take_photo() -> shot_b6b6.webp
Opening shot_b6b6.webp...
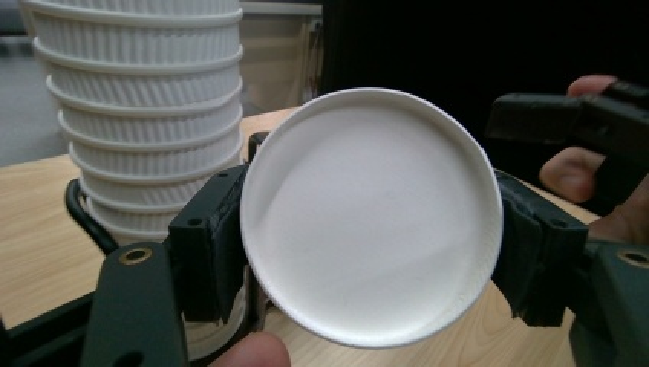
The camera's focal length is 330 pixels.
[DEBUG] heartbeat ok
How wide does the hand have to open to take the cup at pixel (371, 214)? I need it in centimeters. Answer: roughly 6.5 cm
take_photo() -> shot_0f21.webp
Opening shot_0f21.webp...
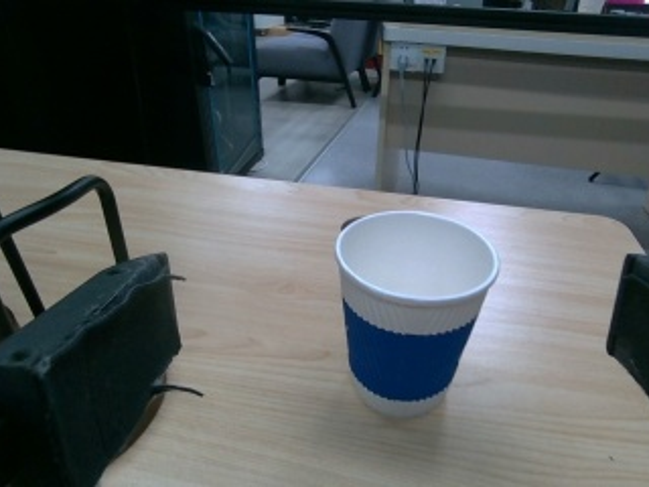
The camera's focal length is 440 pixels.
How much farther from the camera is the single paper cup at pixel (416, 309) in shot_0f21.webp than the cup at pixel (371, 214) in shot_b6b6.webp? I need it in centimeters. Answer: 9.9 cm
